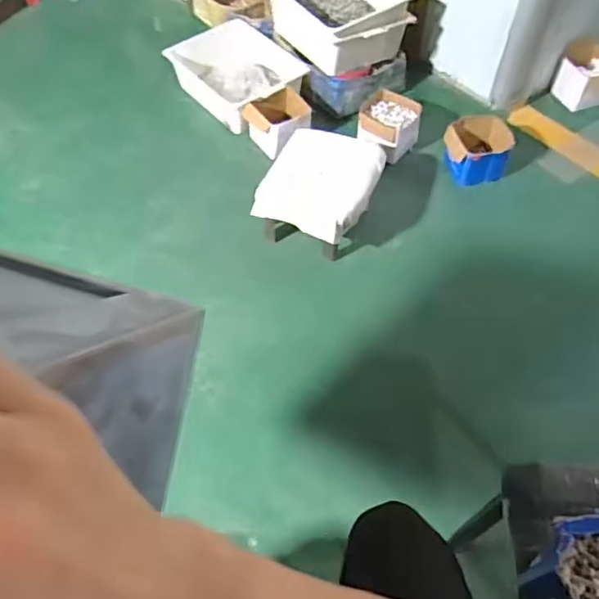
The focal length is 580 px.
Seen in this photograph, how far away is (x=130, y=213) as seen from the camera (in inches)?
59.70

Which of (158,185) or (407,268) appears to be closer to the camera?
(407,268)

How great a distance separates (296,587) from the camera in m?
0.20

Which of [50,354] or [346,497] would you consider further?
[346,497]

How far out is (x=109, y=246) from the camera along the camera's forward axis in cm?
143.7

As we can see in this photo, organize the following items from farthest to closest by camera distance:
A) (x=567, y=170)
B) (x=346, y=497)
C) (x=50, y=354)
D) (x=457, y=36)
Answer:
(x=457, y=36) → (x=567, y=170) → (x=346, y=497) → (x=50, y=354)

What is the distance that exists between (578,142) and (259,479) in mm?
1335

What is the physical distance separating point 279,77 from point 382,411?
102.9 cm

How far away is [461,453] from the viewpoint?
3.837 feet

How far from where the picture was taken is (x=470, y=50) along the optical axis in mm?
1690

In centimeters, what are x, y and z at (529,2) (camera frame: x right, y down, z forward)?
(59.4, -76.7, 151.2)

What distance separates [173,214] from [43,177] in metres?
0.42

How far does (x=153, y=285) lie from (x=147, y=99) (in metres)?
0.74

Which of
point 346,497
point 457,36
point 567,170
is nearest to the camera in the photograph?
point 346,497

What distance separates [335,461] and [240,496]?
0.641ft

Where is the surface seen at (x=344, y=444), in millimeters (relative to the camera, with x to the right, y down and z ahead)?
(89, 291, 1170)

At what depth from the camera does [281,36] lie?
5.642 feet

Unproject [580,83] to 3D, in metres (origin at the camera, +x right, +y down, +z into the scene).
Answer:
(0.808, -0.620, 1.681)

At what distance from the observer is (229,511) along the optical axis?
1.07 meters

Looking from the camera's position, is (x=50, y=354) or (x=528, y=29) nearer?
(x=50, y=354)

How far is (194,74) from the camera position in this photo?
172.9 centimetres

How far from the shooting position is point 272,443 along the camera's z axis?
117.2 cm

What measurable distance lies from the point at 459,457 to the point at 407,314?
351 mm
